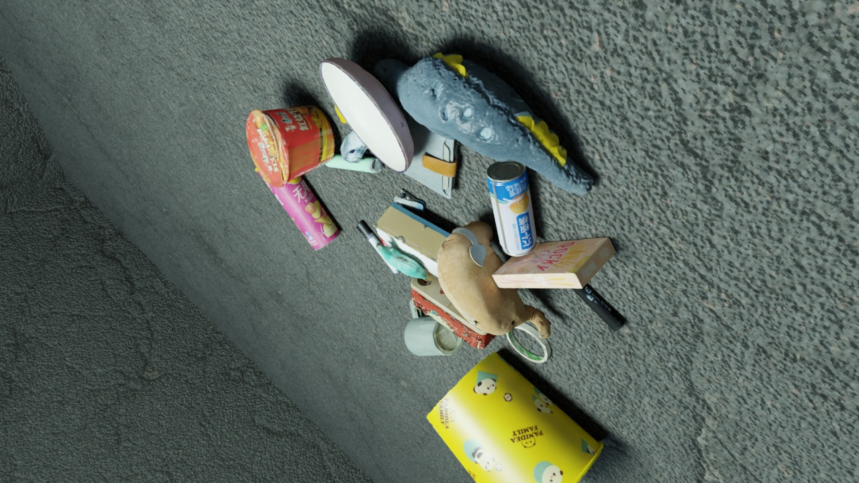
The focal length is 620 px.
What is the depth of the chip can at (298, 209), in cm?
129.5
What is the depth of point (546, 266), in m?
0.830
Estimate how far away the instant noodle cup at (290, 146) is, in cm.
108.3
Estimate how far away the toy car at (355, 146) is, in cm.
102.5
